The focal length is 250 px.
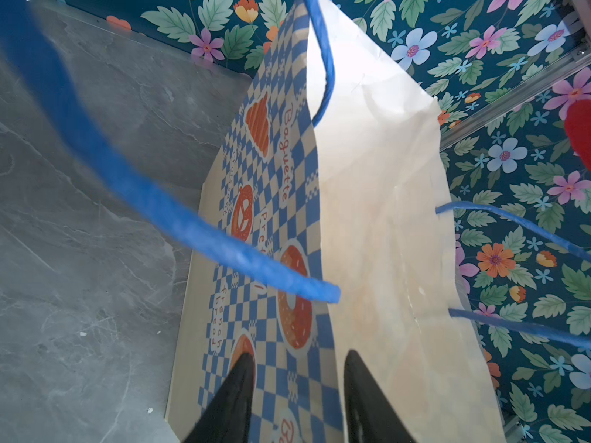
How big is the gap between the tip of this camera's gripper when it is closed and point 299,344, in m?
0.007

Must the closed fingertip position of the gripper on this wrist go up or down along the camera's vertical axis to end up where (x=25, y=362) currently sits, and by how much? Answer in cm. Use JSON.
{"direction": "down", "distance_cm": 7.4}

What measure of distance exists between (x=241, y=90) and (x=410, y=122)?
0.350m

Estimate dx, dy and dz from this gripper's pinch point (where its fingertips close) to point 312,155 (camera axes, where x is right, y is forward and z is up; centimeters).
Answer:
(0.6, 1.4, 7.8)

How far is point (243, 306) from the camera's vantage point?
0.156m

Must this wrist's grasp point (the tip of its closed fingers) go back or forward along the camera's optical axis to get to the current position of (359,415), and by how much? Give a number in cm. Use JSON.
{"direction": "back", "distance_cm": 2.6}

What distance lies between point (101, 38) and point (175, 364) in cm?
44.2

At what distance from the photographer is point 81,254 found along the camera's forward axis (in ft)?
0.928

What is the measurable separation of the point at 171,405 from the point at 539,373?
80.4 centimetres

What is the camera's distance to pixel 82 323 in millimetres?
266

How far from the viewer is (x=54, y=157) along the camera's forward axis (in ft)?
0.981

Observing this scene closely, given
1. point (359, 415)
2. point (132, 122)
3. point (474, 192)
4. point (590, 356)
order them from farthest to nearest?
point (474, 192)
point (590, 356)
point (132, 122)
point (359, 415)

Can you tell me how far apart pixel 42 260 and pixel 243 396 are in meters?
0.320

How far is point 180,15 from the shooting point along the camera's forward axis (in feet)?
1.333

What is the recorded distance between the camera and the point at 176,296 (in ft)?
1.036

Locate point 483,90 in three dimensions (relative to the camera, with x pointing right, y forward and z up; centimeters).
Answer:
(48.2, 62.0, 31.3)

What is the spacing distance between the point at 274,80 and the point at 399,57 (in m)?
0.482

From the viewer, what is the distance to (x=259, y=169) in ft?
0.537

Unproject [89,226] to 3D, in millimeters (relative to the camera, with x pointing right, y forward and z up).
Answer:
(-240, 295, -6)

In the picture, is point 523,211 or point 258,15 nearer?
point 258,15

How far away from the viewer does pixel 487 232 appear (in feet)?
2.242

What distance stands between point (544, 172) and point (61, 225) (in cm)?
92.9

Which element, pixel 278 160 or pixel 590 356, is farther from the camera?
pixel 590 356

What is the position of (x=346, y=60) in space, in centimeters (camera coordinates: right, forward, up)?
(3.9, 19.0, 11.6)

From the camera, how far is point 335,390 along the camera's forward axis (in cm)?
7.7

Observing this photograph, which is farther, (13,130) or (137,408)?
(13,130)

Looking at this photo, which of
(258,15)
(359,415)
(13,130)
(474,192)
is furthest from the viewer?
(474,192)
